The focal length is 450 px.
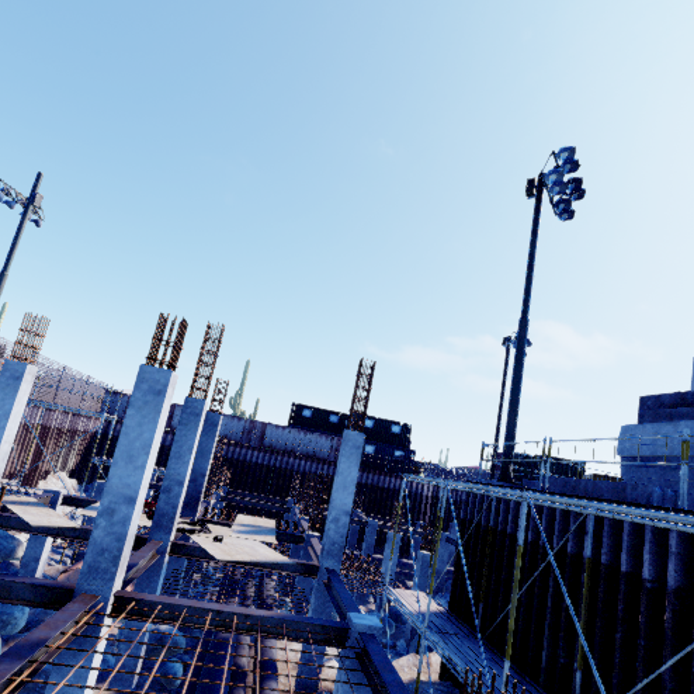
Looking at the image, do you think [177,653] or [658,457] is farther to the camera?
[177,653]

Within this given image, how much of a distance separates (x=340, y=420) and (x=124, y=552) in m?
38.6

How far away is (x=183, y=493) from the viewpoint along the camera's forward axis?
13.0 metres

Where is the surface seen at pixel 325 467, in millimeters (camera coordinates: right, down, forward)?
(-1843, 10389, 37625)

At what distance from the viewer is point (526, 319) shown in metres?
15.5

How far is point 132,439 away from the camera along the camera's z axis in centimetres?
830

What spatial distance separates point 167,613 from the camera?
778 centimetres

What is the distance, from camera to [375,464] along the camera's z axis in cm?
4088

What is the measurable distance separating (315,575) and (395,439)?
31.8 m

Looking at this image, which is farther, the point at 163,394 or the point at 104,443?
the point at 104,443

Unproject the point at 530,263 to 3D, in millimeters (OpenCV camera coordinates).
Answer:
(6482, -2869, 16092)

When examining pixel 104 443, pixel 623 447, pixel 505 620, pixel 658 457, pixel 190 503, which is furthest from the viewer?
pixel 104 443

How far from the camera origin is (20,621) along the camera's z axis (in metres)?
13.4

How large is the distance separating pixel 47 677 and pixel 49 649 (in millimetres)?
7921

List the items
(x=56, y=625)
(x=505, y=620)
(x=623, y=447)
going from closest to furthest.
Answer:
(x=56, y=625) → (x=505, y=620) → (x=623, y=447)

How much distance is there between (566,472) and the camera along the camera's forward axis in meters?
25.6

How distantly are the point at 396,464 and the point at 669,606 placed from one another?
35075 mm

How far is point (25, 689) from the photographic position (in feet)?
35.7

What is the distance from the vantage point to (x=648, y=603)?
721cm

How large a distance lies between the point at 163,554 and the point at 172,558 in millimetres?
5170

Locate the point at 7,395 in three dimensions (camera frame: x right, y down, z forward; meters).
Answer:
(-9.49, 1.42, 12.61)

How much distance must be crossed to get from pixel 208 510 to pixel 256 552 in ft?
28.5
